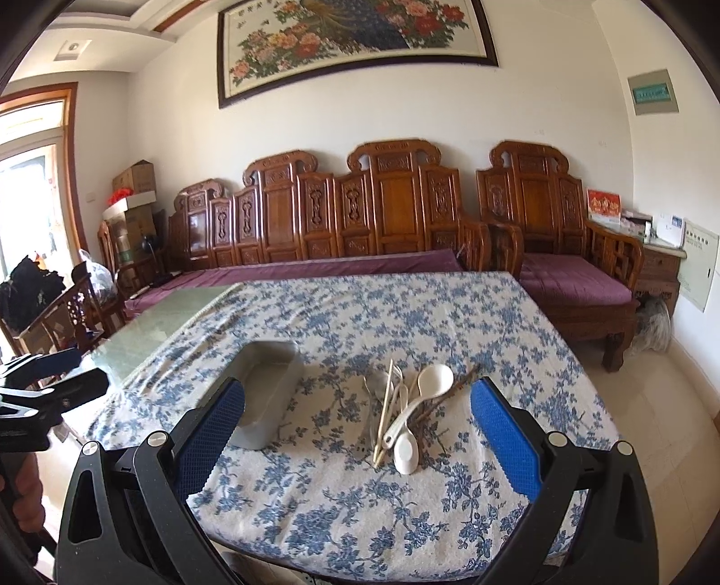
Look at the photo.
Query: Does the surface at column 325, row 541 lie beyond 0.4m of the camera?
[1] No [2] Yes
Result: 1
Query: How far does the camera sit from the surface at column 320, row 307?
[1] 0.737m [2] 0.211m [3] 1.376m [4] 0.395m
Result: 1
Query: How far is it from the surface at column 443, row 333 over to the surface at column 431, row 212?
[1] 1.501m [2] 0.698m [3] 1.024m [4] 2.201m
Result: 3
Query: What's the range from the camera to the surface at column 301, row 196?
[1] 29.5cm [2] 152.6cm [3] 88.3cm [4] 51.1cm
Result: 2
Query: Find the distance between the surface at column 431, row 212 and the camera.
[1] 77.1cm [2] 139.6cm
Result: 2
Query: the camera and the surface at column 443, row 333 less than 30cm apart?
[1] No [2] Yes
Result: 1
